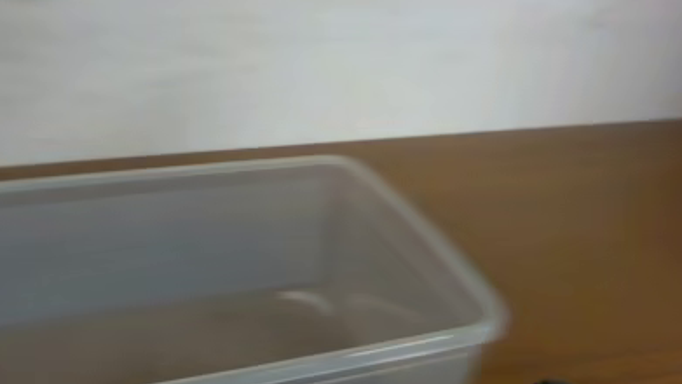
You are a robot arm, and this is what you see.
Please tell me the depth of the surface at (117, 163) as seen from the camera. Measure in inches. Around 23.0 inches
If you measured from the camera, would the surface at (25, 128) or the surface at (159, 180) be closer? The surface at (159, 180)
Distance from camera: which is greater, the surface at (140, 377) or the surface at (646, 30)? The surface at (646, 30)
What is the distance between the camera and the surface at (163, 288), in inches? Around 14.8 inches
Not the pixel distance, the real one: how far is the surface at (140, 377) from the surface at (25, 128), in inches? Around 13.8 inches
